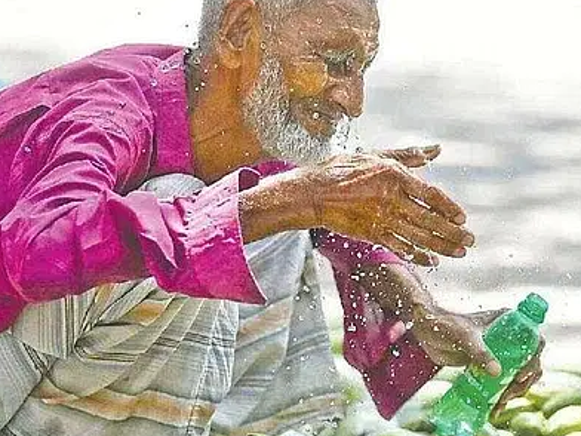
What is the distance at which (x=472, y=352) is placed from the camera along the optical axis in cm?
673

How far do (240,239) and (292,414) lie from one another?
117cm

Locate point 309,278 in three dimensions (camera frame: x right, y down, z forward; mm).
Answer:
(38, 123, 6957)

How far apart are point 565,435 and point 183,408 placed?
2.85 feet

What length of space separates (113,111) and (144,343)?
0.48 m

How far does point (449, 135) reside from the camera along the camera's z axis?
6.71 m

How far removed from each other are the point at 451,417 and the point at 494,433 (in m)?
0.16

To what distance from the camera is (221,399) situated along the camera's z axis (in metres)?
6.94

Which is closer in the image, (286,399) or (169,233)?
(169,233)

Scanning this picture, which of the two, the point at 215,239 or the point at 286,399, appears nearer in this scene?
the point at 215,239

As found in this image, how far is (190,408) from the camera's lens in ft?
22.3

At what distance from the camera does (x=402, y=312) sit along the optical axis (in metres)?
6.82

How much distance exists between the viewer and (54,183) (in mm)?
6133

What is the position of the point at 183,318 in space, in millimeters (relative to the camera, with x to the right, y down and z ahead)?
(-207, 193, 6574)

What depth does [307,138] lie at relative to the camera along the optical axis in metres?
6.49

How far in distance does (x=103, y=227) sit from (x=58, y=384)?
2.87 ft

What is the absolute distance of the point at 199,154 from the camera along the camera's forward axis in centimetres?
659

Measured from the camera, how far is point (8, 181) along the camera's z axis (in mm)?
6449

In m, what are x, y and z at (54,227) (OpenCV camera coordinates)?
(-0.42, 0.02, 6.00)

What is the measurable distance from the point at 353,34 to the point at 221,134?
1.11 ft
